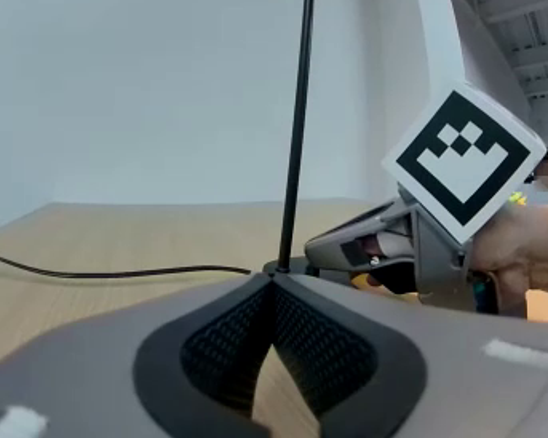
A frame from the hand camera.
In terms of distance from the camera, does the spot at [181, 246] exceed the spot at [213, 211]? no
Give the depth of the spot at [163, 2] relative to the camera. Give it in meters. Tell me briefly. The depth of the spot at [163, 2] is 0.494 metres.
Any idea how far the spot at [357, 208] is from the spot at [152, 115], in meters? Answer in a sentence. Between the spot at [357, 208] and the spot at [152, 115], the distance is 0.656 metres.
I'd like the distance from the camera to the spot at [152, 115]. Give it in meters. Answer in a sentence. The spot at [152, 115] has a depth from the camera of 0.580 metres.
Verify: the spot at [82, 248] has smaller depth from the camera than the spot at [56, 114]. yes
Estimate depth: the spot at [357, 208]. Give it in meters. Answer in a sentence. The camera is separated from the spot at [357, 208] by 0.717 metres.
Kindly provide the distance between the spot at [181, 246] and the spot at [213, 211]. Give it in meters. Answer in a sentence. The actual distance between the spot at [181, 246] and the spot at [213, 211] is close to 0.253 metres.
